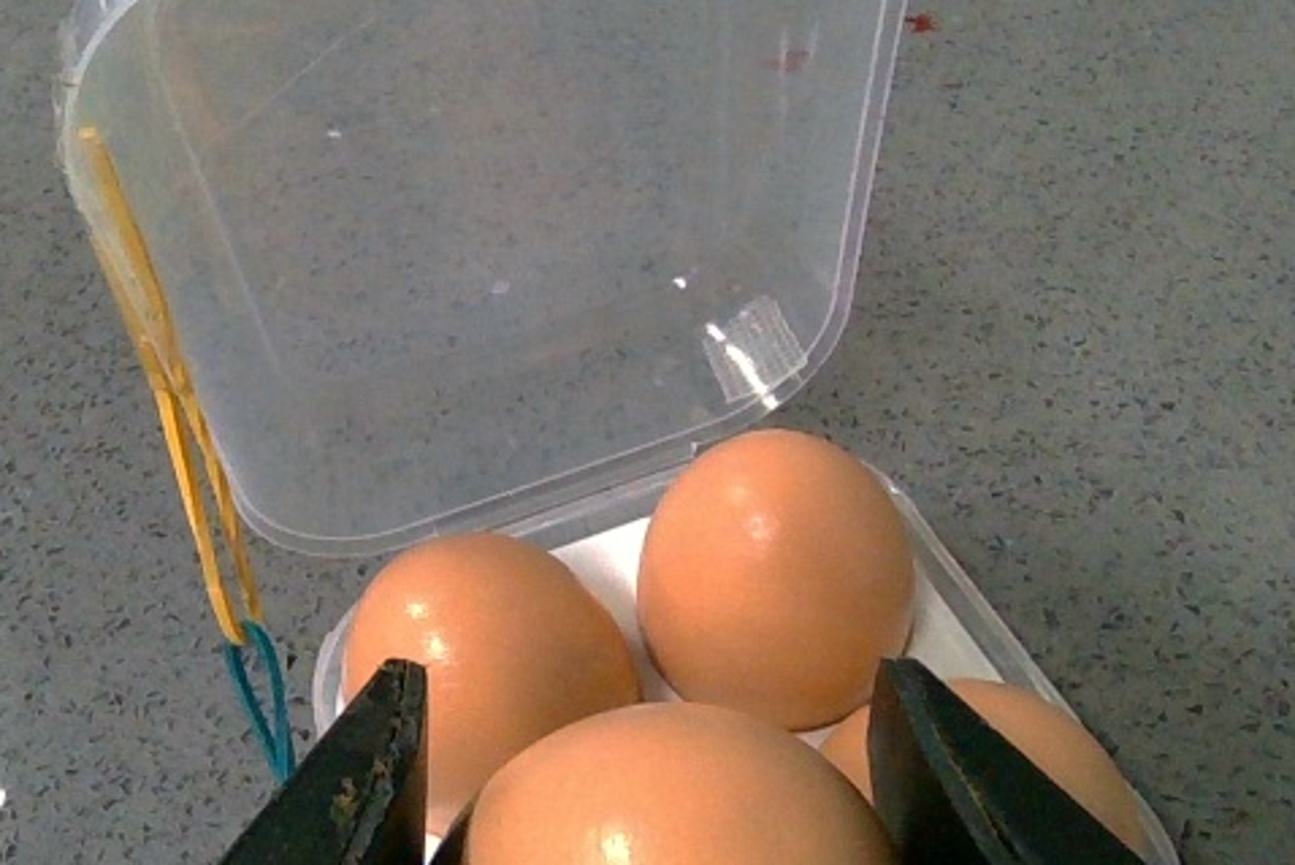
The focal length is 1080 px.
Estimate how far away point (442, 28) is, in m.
0.129
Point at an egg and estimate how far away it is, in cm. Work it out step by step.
Location: (773, 565)
Opposite edges: (648, 536), (908, 615)
Size in pixels = √((908 - 648)² + (615 - 536)²) = 272 px
Real size ≈ 4.0 cm
Distance from the camera = focal length · real size / size in pixels = 1080 · 4.0 / 272 = 15.9 cm
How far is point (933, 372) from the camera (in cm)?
25.1
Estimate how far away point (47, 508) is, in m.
0.249
